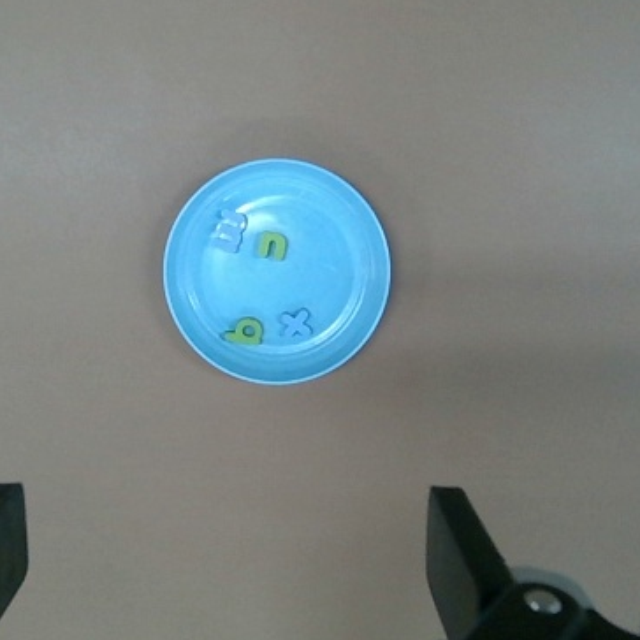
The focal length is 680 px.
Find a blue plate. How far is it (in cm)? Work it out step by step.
Location: (276, 250)
Edge pixels: (164, 272), (389, 272)
Size in pixels = 389 - 164 = 225 px
Actual size ≈ 19.9 cm
Depth = focal length * actual size / size in pixels = 680 * 19.9 / 225 = 60.1 cm
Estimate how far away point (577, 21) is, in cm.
60.2
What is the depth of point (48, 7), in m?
0.60
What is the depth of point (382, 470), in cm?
64.1
